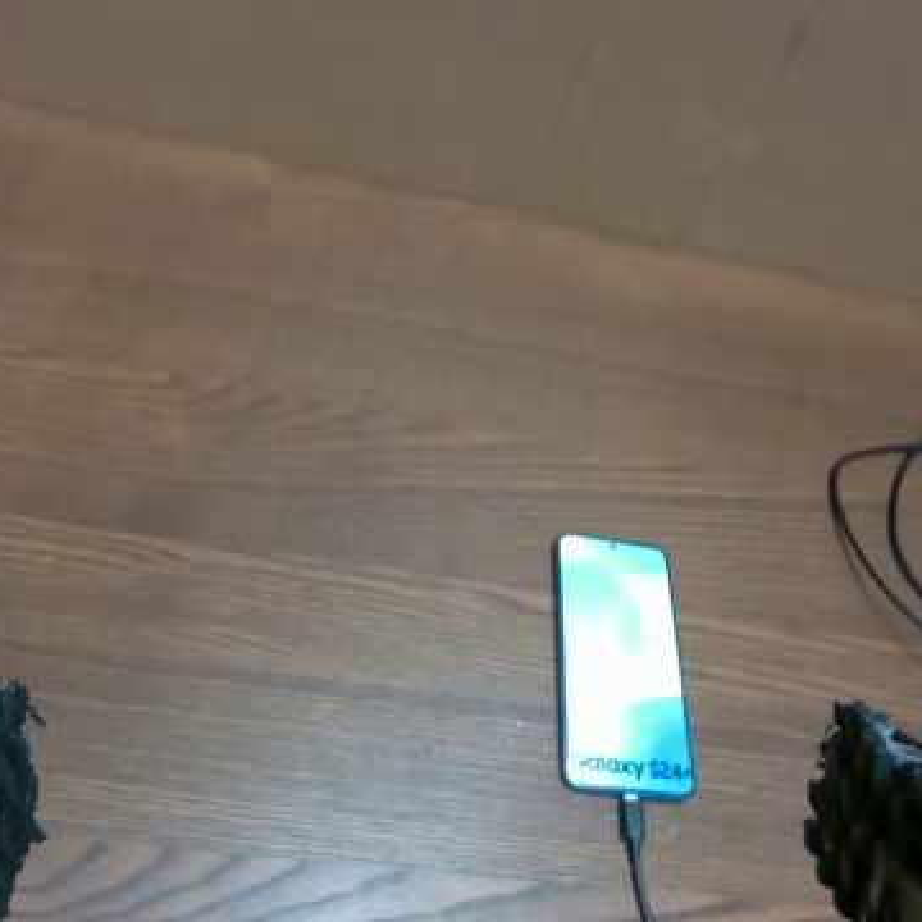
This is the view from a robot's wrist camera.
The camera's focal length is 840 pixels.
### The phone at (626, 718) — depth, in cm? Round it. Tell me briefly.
In camera coordinates, the phone at (626, 718) has a depth of 47 cm.

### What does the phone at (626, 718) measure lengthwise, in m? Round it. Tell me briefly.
The span of the phone at (626, 718) along its longest direction is 0.15 m.

